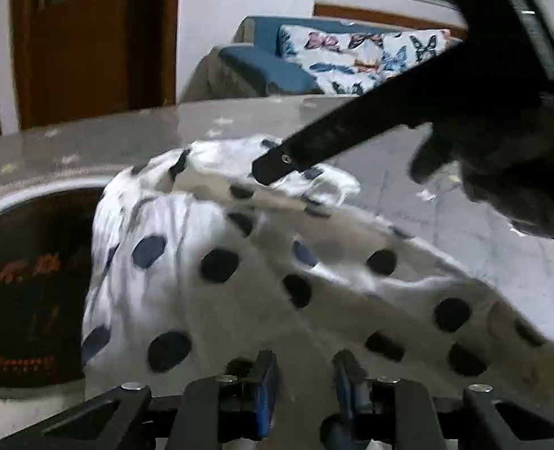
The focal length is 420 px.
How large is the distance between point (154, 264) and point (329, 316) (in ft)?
0.31

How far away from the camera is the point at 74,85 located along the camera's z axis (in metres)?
2.07

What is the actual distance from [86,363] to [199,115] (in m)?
0.43

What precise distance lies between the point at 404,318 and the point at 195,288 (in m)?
0.11

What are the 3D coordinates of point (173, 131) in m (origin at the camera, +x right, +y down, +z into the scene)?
(-0.126, -0.114, 0.493)

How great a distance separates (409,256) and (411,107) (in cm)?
9.5

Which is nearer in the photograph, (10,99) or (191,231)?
(191,231)

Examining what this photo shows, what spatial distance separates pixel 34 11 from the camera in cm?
175.0

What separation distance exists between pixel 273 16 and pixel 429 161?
2.26m

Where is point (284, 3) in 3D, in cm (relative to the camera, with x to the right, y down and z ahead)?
(2.4, -124.0, 212.4)

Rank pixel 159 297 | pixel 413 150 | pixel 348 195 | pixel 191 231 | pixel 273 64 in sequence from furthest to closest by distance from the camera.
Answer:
pixel 273 64 → pixel 413 150 → pixel 348 195 → pixel 191 231 → pixel 159 297

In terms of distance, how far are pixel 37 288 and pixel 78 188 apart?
0.470ft

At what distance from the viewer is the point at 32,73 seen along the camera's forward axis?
187.9 cm

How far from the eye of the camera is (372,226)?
9.48 inches

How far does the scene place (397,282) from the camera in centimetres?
22.0

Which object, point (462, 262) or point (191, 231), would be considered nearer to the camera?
point (191, 231)

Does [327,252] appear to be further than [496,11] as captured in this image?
Yes

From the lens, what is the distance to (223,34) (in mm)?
2101

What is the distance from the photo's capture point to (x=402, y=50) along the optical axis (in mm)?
2259

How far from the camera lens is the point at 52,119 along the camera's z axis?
2109 millimetres

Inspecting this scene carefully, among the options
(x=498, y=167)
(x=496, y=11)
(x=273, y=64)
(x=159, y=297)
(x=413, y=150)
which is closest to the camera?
(x=496, y=11)

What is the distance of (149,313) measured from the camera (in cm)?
18.7

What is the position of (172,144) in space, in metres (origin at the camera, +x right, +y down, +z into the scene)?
(-0.117, -0.091, 0.456)
